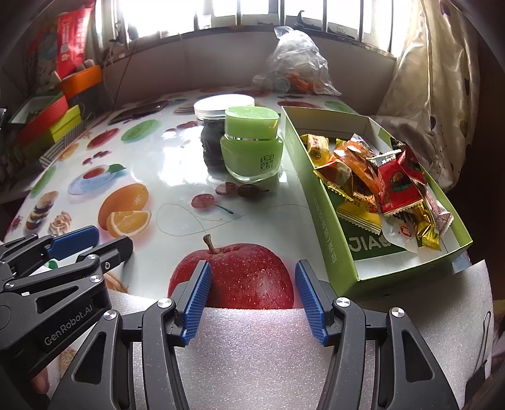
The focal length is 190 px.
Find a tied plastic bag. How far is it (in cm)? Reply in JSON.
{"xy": [297, 67], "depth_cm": 38.2}
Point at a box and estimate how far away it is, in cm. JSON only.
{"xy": [363, 265], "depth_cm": 12.2}
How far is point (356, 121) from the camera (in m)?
0.248
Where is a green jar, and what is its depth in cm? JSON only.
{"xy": [251, 145], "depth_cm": 15.1}
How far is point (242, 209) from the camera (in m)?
0.163
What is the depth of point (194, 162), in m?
0.213
